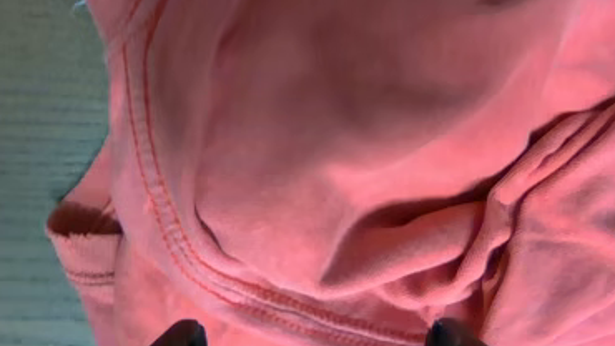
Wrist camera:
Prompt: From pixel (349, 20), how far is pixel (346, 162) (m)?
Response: That's roughly 0.040 meters.

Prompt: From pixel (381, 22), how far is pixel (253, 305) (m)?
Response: That's roughly 0.094 meters.

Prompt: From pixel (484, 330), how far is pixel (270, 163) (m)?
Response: That's roughly 0.095 meters.

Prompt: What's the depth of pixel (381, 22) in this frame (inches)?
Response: Close to 5.9 inches.

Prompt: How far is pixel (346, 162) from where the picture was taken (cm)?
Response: It's roughly 15.2 centimeters from the lens.

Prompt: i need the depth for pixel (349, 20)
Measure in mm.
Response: I'd estimate 152 millimeters.

